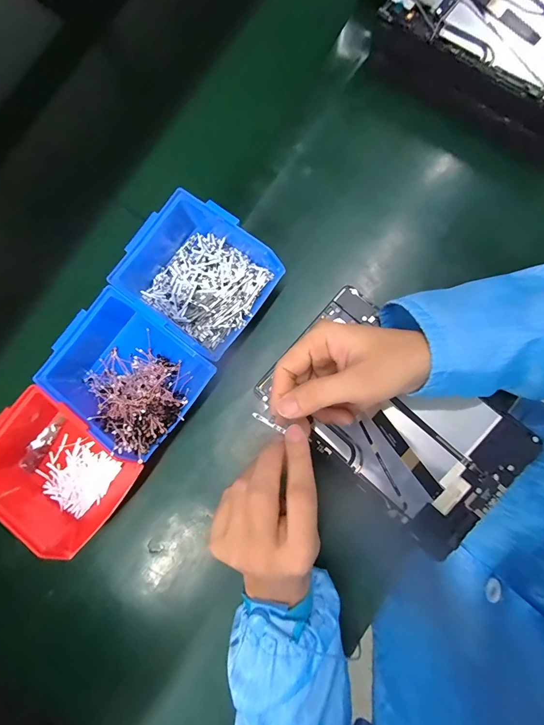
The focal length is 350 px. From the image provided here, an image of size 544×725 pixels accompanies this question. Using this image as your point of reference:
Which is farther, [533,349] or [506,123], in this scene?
[506,123]

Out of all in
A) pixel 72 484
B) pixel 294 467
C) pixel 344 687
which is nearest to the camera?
pixel 294 467

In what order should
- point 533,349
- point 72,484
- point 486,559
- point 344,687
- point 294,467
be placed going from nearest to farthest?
point 294,467 < point 533,349 < point 344,687 < point 486,559 < point 72,484

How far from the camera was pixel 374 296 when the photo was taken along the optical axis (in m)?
0.38

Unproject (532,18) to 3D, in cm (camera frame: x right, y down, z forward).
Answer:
(25.8, -34.2, 34.3)

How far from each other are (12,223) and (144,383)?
40.3 cm

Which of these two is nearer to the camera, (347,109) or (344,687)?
(344,687)

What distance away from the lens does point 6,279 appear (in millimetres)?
548

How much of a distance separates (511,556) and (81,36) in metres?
0.85

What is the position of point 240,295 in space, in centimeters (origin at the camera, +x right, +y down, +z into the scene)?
(-3.3, -7.1, 36.6)

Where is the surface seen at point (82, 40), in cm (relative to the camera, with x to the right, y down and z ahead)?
(-27.8, -47.4, 50.7)

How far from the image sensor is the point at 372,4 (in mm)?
390

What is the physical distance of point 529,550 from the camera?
0.31 metres

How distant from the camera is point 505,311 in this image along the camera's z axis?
28.4 centimetres

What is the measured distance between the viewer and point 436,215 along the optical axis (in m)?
0.39

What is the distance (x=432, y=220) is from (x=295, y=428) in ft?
0.98

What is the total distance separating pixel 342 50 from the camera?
420 mm

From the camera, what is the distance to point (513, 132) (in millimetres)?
360

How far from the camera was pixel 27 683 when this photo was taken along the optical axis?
35.5 cm

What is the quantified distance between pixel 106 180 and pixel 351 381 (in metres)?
0.57

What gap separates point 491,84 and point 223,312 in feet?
1.15

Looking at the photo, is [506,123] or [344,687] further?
[506,123]

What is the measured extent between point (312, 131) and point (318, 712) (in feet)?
1.87
